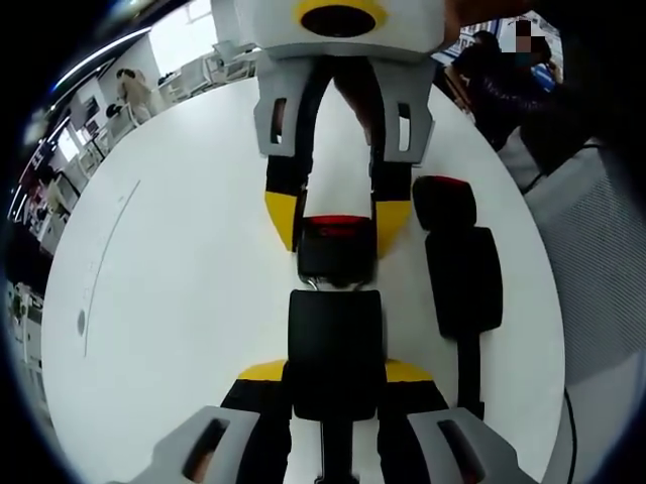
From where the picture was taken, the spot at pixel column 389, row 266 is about 6.2 inches away.
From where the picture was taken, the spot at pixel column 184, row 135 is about 10.7 inches away.
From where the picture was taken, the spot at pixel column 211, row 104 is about 13.1 inches away.
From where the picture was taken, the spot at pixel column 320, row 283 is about 5.8 inches away.
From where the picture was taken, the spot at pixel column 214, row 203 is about 7.5 inches away.
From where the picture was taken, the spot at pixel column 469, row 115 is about 21.6 inches away.
